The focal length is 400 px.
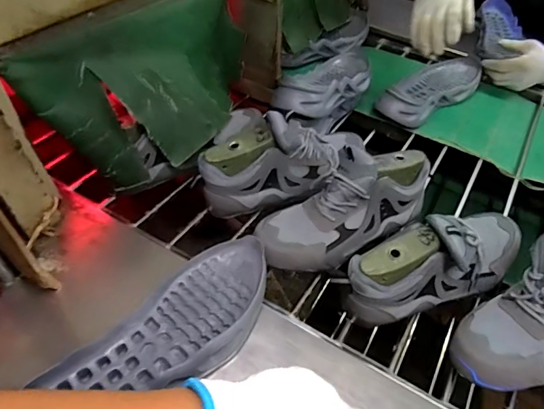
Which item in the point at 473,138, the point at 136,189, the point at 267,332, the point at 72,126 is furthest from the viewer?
the point at 473,138

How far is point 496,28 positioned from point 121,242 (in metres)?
1.03

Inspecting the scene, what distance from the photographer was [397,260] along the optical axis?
459mm

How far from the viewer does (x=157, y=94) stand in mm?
604

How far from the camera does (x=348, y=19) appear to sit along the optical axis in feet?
3.40

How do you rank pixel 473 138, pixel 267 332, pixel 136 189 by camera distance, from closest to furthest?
1. pixel 267 332
2. pixel 136 189
3. pixel 473 138

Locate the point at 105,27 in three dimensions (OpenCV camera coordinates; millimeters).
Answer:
(-218, -235, 551)

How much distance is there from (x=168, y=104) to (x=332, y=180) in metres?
0.27

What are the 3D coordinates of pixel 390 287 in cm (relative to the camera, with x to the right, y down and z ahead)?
(14.2, 9.8, 47.0)

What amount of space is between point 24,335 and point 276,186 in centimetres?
38.4

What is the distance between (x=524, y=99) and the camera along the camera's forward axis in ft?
2.86

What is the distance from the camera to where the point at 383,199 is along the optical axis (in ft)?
1.86

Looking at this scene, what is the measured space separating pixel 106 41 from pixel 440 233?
0.50 meters

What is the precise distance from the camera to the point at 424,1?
73.2 centimetres

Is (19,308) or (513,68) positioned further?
(513,68)

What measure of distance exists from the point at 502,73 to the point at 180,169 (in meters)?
0.74

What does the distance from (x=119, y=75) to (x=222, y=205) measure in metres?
0.23

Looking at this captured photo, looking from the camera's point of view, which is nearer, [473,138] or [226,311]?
[226,311]

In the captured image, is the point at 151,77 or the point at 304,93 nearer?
the point at 151,77

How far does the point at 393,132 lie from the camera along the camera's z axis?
3.740ft

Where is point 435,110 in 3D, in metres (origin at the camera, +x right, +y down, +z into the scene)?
(0.360, -0.207, 0.842)

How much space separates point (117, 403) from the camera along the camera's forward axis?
10.47 inches

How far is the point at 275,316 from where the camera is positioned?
0.51m
